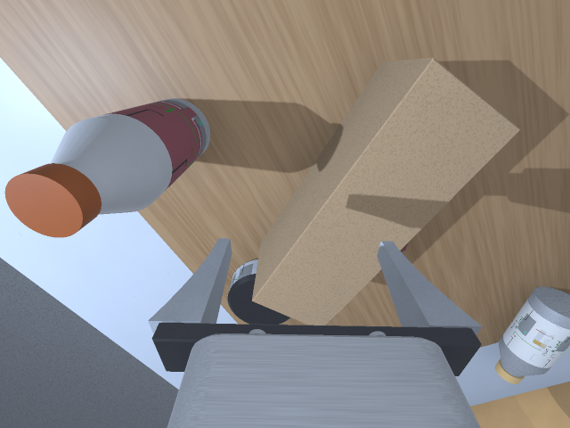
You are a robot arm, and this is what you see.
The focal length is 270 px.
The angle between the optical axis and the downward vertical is 28 deg.
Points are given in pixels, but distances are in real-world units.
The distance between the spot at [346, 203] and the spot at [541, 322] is 32.1 cm.
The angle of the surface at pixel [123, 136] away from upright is 26 deg.
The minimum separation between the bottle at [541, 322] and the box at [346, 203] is 24.4 cm.
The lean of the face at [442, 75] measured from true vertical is 90 deg.
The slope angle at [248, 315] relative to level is 0 deg.
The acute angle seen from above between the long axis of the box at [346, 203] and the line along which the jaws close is 60 deg.
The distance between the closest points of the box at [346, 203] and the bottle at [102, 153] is 9.7 cm.
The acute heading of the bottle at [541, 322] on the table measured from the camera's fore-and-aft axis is 3 deg.
